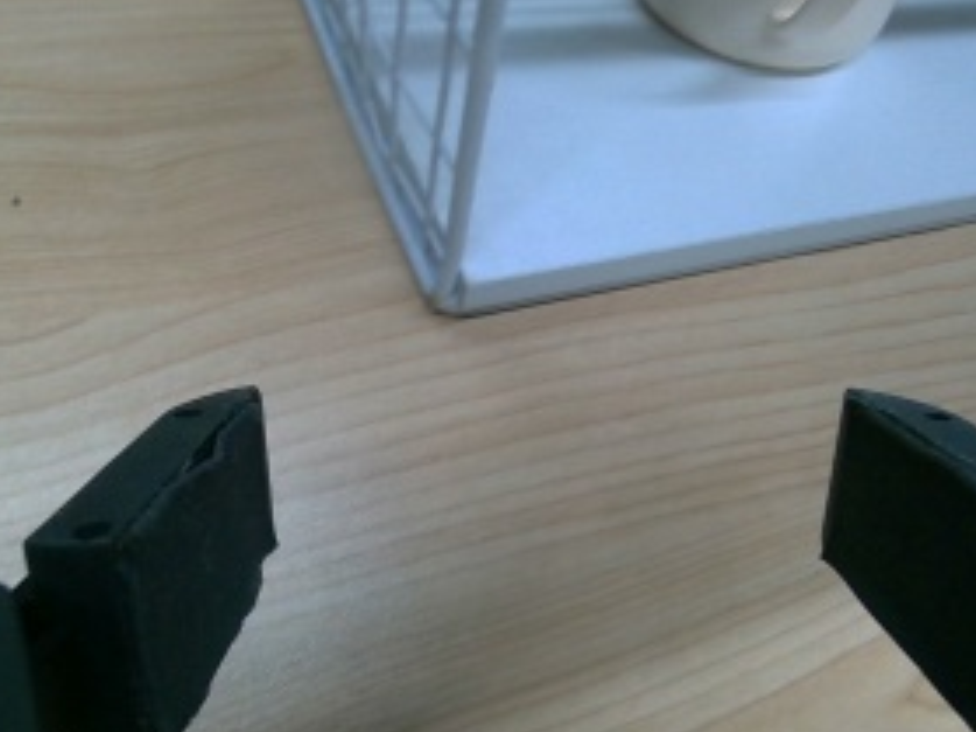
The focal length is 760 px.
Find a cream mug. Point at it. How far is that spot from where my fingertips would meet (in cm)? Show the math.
Where the fingertips would meet: at (537, 439), depth ≈ 11.4 cm
Cream mug: at (795, 19), depth ≈ 22.0 cm
Ahead = object depth - fingertip depth = 22.0 - 11.4 = 10.6 cm
Right of the fingertips ≈ 8.5 cm
Down from the fingertips ≈ -11.5 cm
Straight-line distance = sqrt(ahead^2 + right^2 + down^2) = sqrt(10.6^2 + 8.5^2 + (-11.5)^2) = 17.8 cm
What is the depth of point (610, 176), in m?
0.199
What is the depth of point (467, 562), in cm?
15.1
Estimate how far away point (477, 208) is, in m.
0.185
